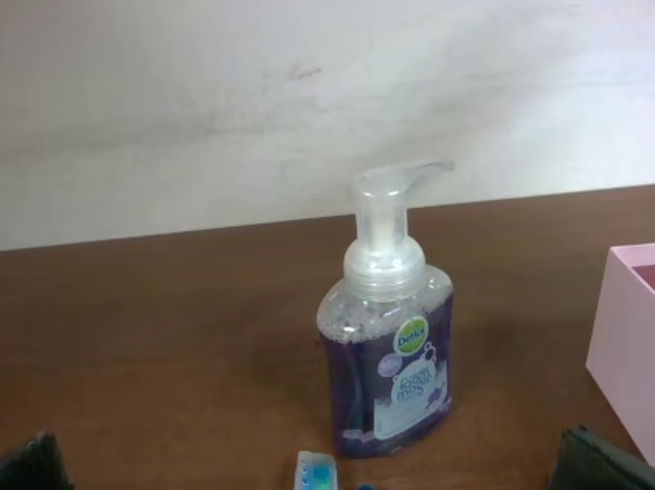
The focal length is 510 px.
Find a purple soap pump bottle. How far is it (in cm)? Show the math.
Location: (382, 318)
Edge pixels: (318, 309), (450, 309)
Span in pixels = 450 − 318 = 132 px
True span ≈ 7.2 cm
Depth = focal length × true span / span in pixels = 510 × 7.2 / 132 = 27.8 cm
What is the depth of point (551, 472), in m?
0.279
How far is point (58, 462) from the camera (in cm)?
9.3
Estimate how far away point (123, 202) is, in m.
0.635
